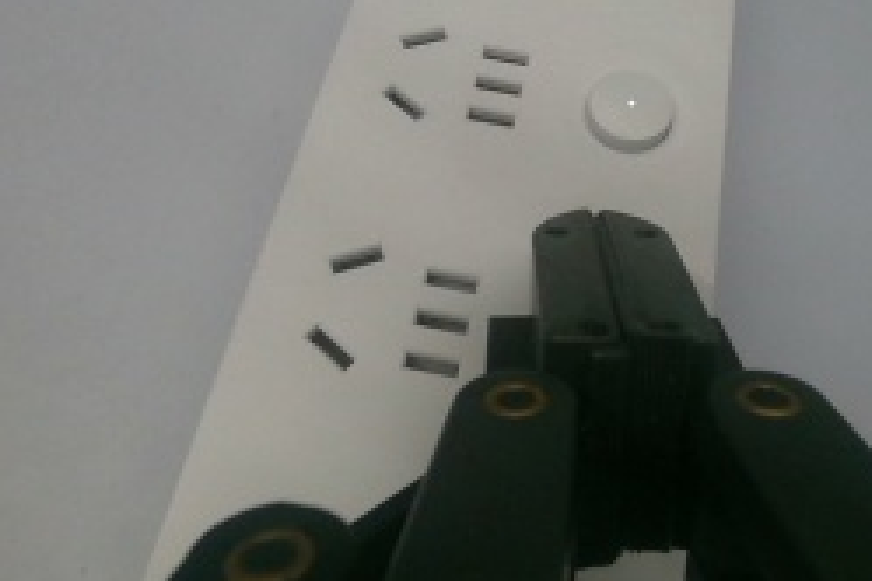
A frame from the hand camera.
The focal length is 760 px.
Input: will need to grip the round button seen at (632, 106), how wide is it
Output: 1.4 cm
